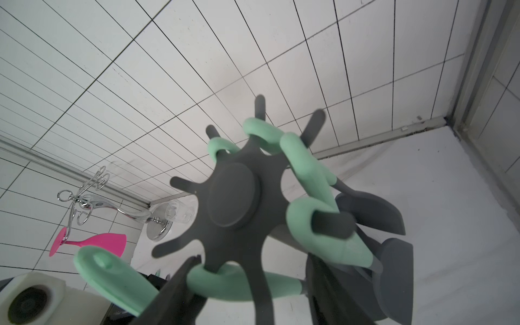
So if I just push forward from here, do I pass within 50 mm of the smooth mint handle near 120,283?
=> No
